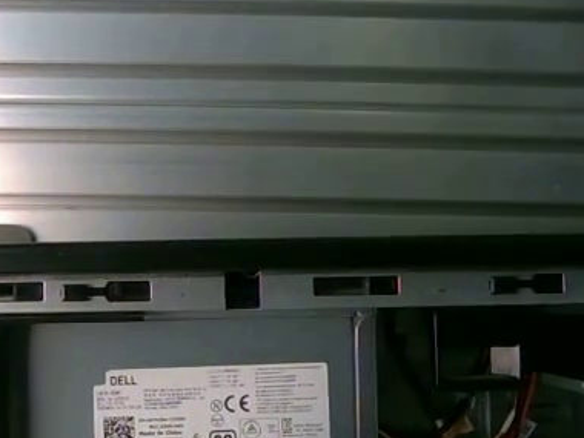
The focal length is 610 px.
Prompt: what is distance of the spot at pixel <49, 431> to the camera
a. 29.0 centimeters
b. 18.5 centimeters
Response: b

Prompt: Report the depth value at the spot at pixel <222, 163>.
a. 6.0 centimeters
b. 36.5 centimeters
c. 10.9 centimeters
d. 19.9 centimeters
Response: b

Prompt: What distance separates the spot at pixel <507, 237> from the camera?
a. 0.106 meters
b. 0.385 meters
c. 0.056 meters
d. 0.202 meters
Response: d

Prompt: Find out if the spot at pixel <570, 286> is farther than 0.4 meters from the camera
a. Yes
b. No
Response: b

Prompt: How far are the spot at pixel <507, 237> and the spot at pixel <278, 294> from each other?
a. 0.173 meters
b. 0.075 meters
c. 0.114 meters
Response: b

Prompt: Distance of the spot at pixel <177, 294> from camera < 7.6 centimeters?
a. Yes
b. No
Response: b

